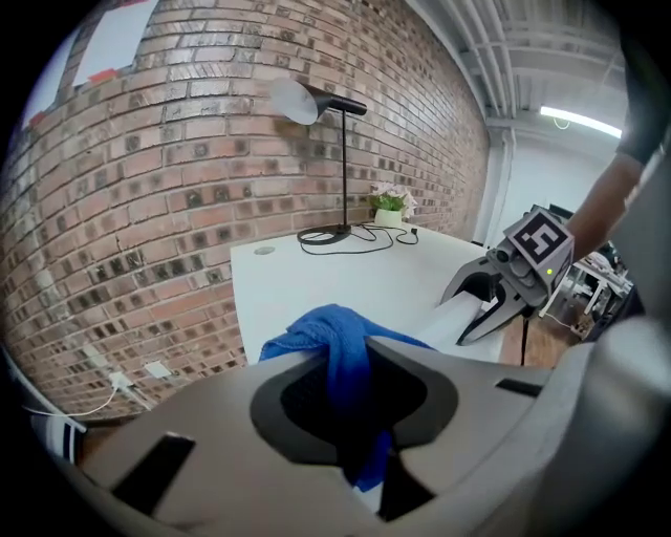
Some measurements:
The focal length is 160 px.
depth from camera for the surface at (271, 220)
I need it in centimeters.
47.3 cm.
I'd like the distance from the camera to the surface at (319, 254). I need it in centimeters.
40.1 cm.
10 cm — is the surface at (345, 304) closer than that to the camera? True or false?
False.
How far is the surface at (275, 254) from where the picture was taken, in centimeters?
38.7 cm.
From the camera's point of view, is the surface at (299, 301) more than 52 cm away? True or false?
False.
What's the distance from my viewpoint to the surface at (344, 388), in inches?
3.5 in.
